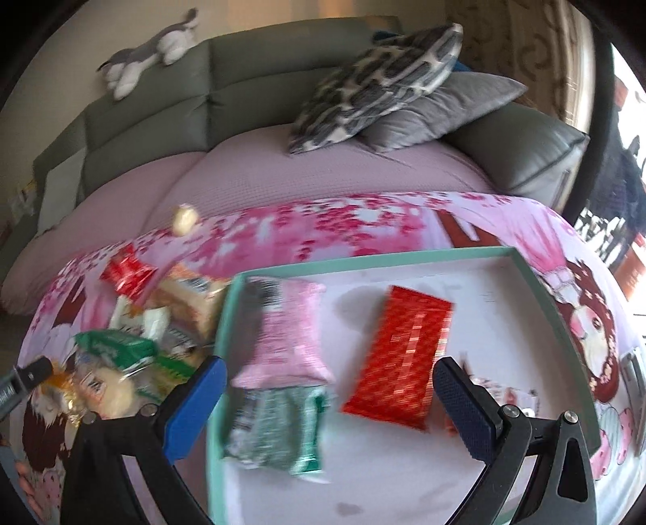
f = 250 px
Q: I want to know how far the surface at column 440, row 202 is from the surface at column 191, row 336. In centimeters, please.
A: 35.0 cm.
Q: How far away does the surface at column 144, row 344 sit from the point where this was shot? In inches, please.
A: 6.6 in.
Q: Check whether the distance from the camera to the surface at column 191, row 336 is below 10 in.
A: Yes.
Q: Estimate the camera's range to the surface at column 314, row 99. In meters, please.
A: 0.411 m.
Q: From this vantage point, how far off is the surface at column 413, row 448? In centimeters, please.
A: 13.6 cm.
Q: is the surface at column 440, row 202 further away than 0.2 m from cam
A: Yes.
